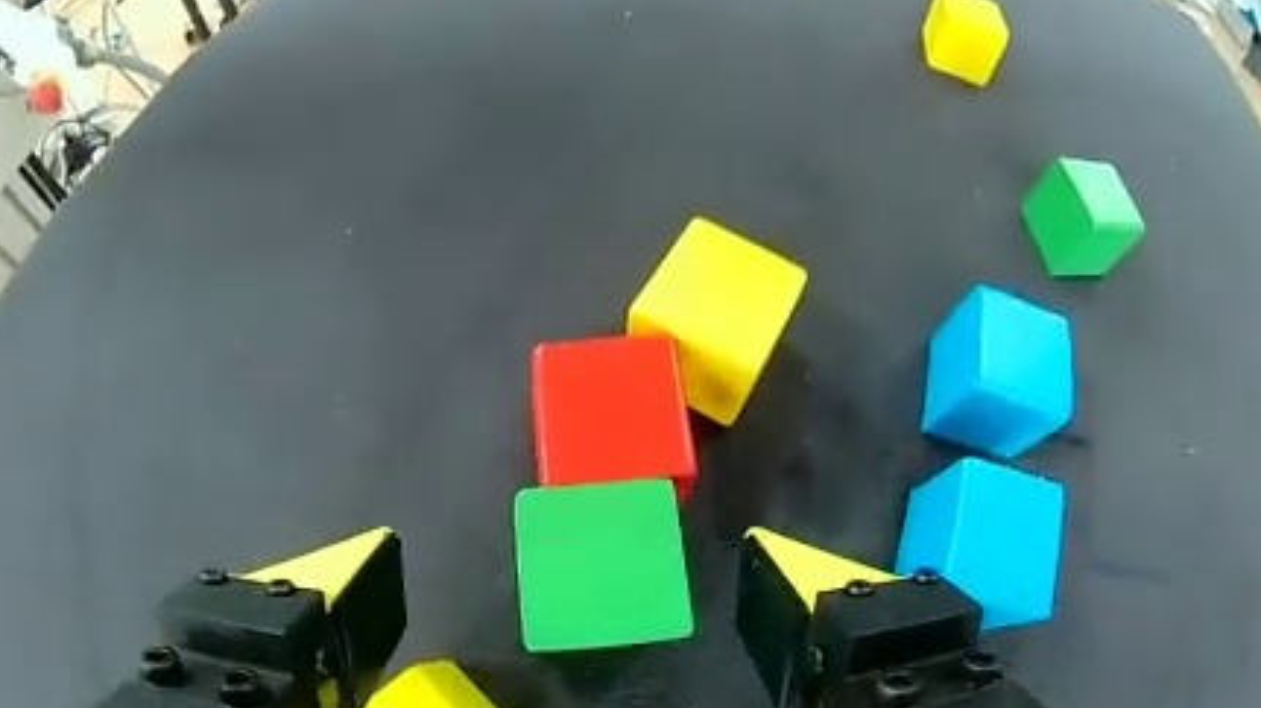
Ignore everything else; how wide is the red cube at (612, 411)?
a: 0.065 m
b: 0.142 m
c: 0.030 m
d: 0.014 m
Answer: c
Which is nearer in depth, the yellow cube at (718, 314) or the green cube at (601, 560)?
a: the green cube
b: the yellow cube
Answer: a
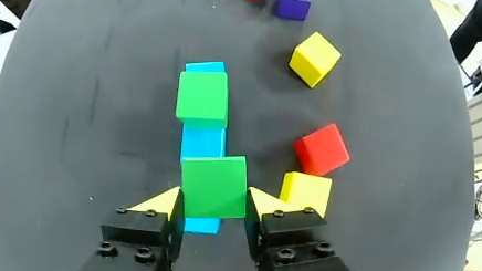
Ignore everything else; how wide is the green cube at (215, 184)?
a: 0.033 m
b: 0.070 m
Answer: a
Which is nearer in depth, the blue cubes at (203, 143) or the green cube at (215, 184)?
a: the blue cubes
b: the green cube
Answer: b
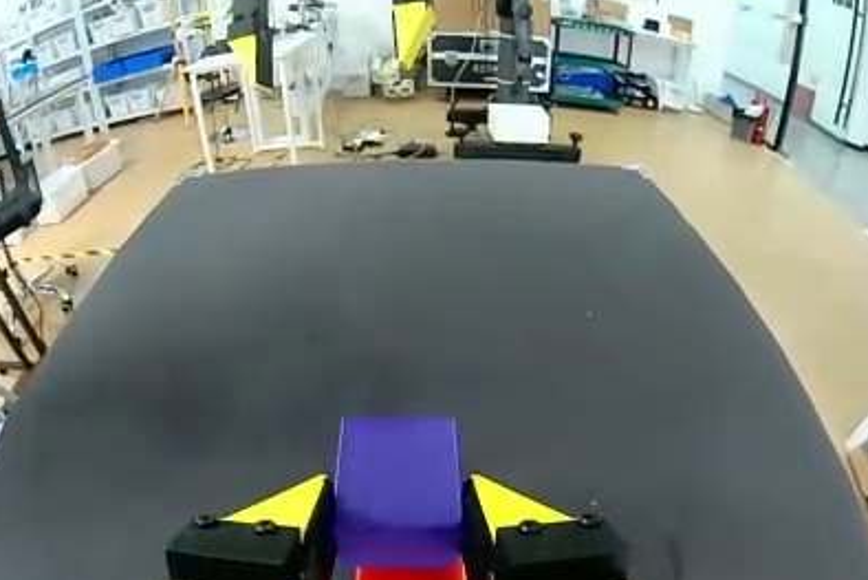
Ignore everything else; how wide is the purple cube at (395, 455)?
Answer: 0.027 m
